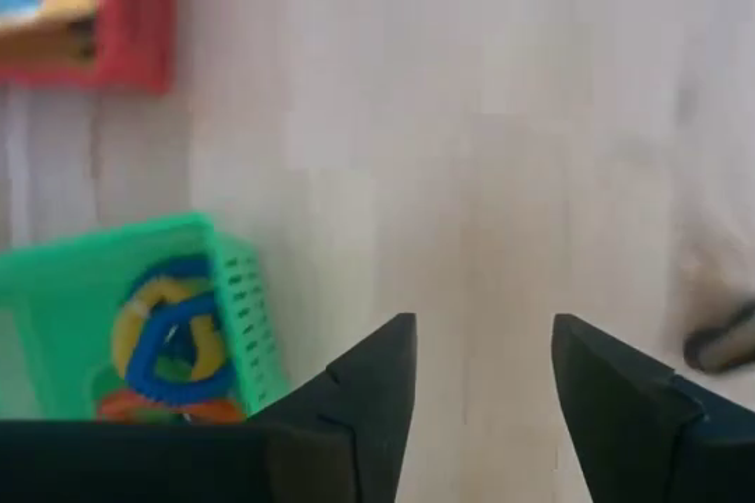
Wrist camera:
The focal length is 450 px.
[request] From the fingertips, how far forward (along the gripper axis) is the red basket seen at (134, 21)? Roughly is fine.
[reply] The red basket seen at (134, 21) lies ahead of the gripper tips, along the gripper axis, by 11 centimetres.
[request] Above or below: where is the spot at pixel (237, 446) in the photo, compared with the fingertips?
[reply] The spot at pixel (237, 446) appears below the fingertips in the photo.
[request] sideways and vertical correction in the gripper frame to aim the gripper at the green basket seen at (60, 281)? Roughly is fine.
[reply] To line the gripper up with the green basket seen at (60, 281) in its own frame, it should move 20 centimetres to the left and 3 centimetres down.
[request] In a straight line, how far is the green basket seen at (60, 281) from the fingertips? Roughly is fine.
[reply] The gap from the gripper tips to the green basket seen at (60, 281) is around 22 centimetres.
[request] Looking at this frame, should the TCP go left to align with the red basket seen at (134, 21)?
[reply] Yes
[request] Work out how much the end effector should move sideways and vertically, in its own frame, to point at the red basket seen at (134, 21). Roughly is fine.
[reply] In the gripper frame, pointing the fingers straight at the red basket seen at (134, 21) calls for a shift of 14 centimetres to the left and 8 centimetres up.
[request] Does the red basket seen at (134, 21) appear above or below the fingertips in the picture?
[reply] The red basket seen at (134, 21) appears above the fingertips in the picture.
